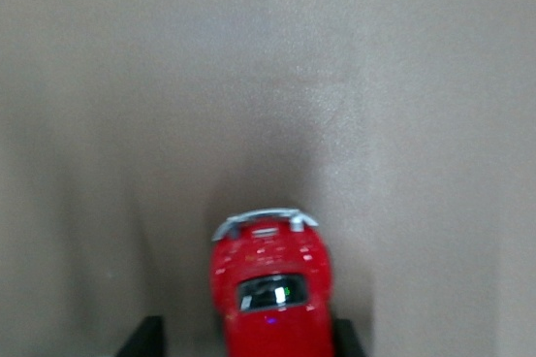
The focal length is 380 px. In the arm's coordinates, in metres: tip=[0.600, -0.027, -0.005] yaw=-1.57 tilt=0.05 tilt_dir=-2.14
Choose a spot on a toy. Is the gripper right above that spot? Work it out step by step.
Toy: at (273, 333)
Spot straight below the gripper: (250, 335)
Gap right in the picture: about 0.009 m
Gap up in the picture: about 0.020 m
Picture right, in the arm's axes = (cos(yaw), sin(yaw)) = (cos(-1.57), sin(-1.57)) = (0.001, -1.000)
Picture up, in the arm's axes = (-sin(yaw), cos(yaw)) = (1.000, 0.001)
Move = gap right * picture right + gap up * picture up = 0.009 * (0.001, -1.000) + 0.020 * (1.000, 0.001) = (0.020, -0.009) m
Goal = tip + move = (0.600, -0.027) + (0.020, -0.009) = (0.620, -0.036) m
Distance to move = sqrt(0.020^2 + (-0.009)^2) = 0.022 m
Lined up (within 0.02 m)? 0.022 >= 0.02, so no
